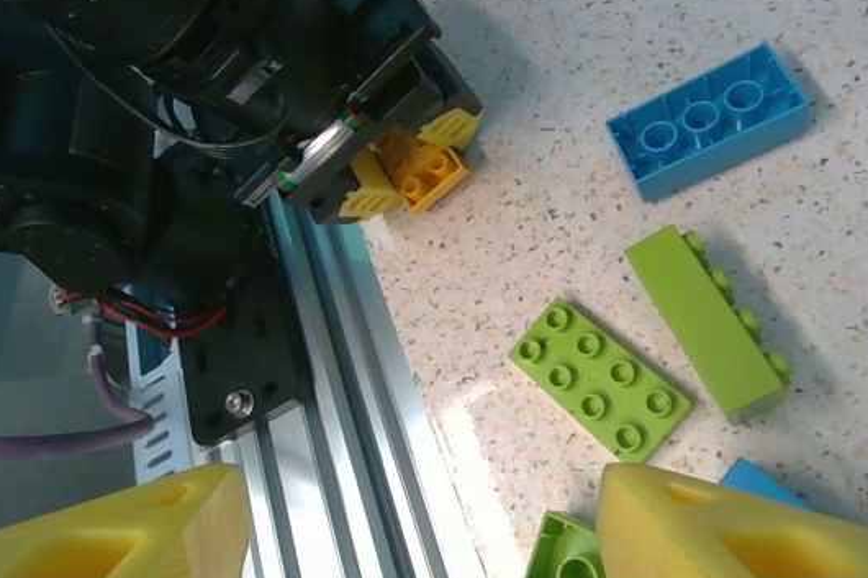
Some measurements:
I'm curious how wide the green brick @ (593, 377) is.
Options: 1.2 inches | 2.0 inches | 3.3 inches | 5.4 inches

1.2 inches

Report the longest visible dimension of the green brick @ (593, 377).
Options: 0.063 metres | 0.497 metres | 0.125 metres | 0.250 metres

0.063 metres

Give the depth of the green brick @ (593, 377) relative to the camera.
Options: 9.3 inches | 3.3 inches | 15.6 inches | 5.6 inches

9.3 inches

